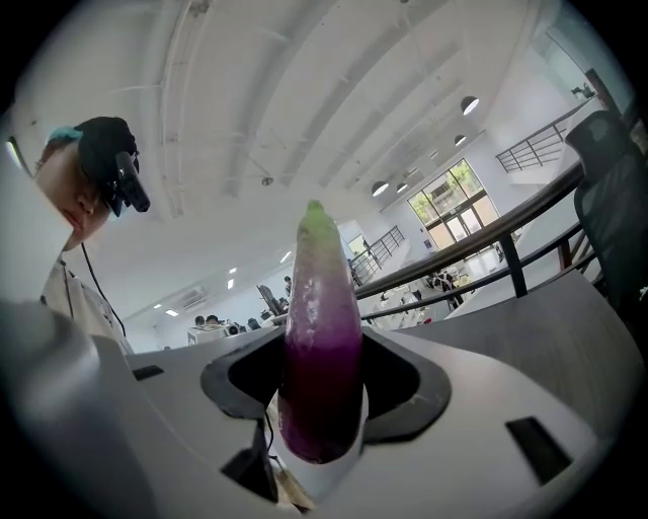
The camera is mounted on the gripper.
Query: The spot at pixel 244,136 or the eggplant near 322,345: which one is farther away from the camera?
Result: The spot at pixel 244,136.
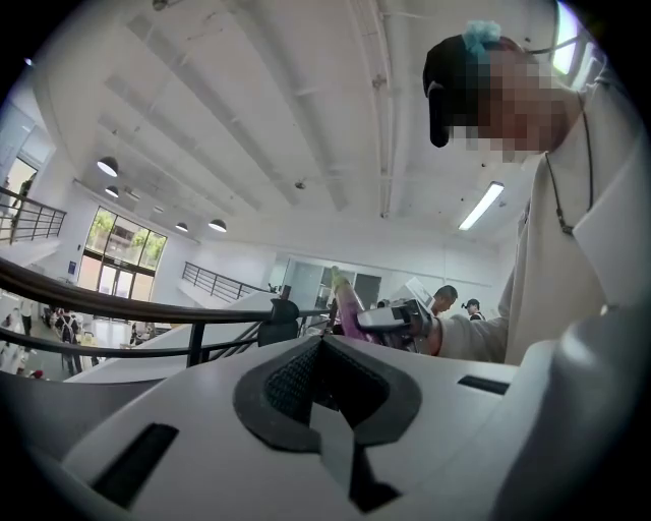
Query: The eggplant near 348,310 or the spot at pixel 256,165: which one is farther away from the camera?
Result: The spot at pixel 256,165.
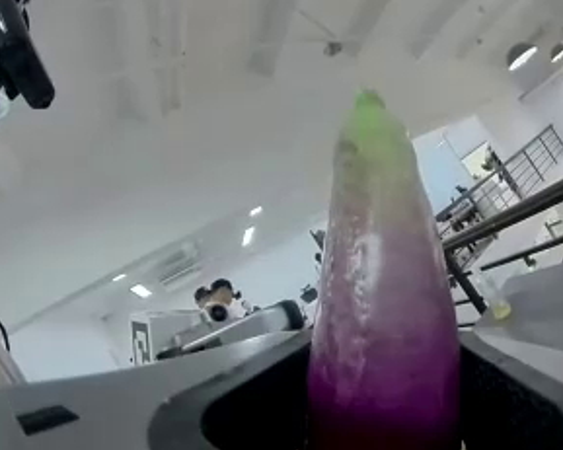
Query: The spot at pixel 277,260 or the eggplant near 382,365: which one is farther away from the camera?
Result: The spot at pixel 277,260.
